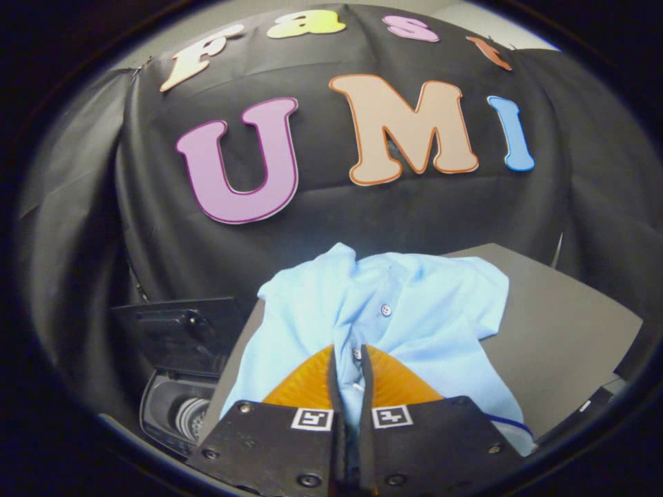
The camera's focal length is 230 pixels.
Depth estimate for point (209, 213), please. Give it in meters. Roughly 0.474m from the viewpoint.
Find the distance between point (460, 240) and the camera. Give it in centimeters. About 50.4cm from the camera.
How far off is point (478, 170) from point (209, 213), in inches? They're about 25.8in apart.
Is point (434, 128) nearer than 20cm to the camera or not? no
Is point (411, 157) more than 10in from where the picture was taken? yes
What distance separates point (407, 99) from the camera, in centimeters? Around 37.1cm.
